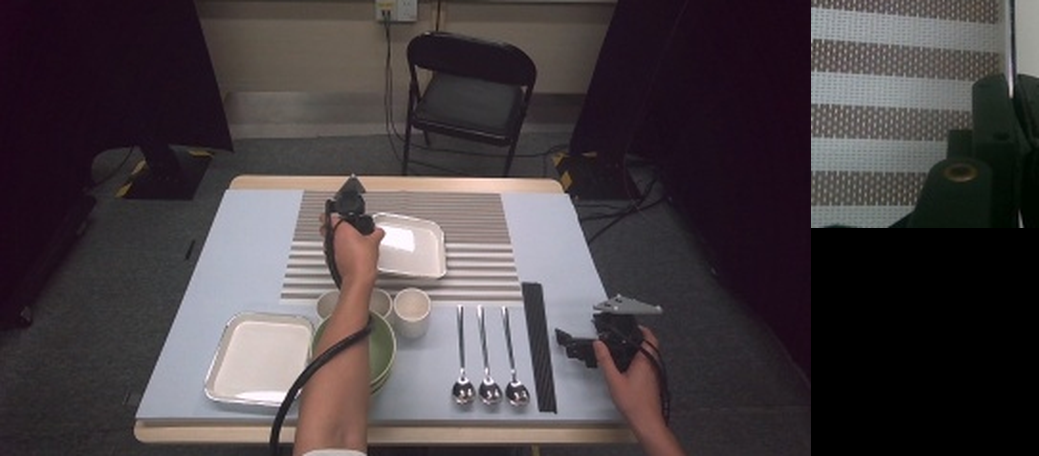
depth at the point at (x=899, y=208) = 0.144 meters
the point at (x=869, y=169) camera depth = 0.144 meters
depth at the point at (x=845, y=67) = 0.144 meters
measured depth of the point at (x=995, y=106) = 0.091 meters
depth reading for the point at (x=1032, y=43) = 0.158 meters
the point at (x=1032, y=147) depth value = 0.080 meters
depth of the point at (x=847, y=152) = 0.143 meters
